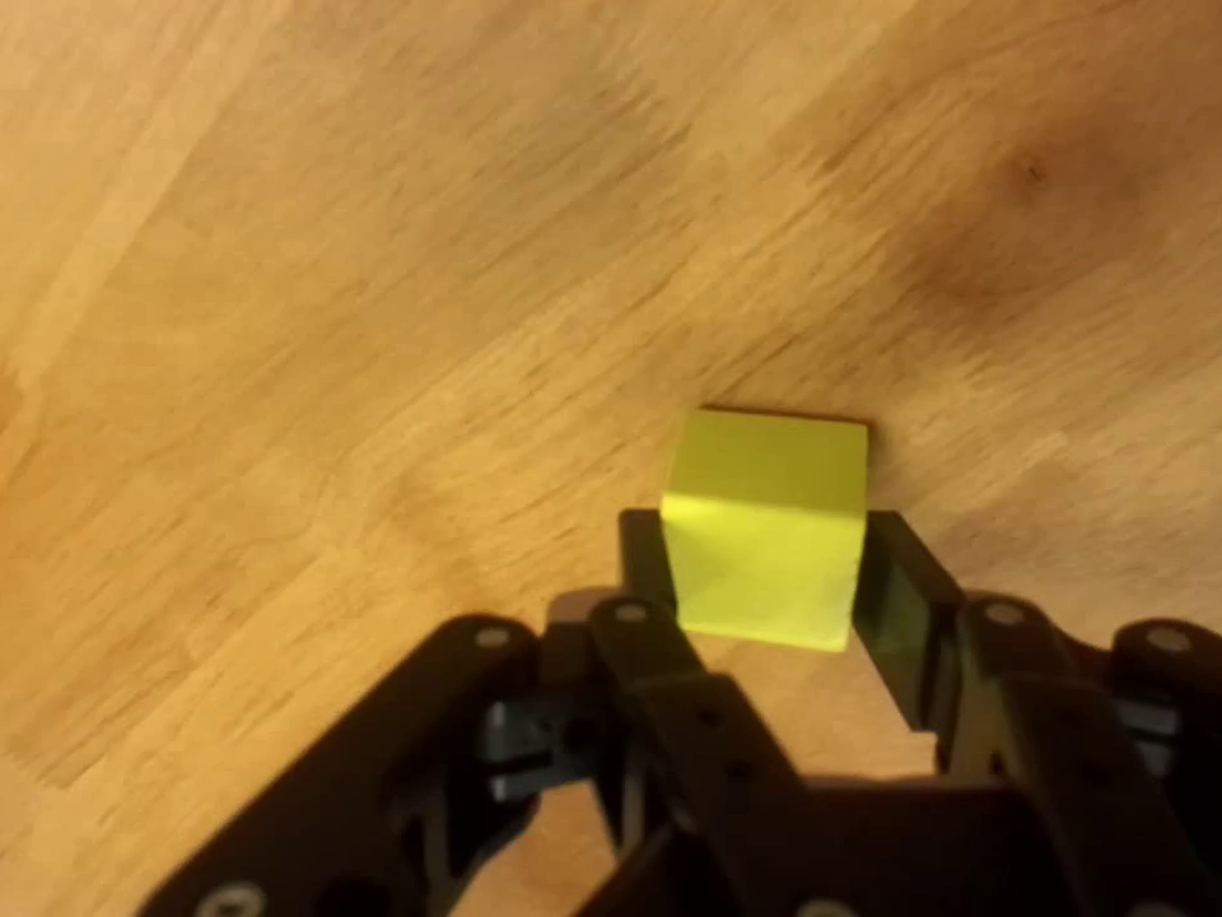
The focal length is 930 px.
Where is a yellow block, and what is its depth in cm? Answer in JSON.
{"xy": [763, 511], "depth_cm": 15.8}
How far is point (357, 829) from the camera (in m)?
0.087
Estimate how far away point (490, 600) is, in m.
0.224
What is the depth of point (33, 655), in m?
0.278
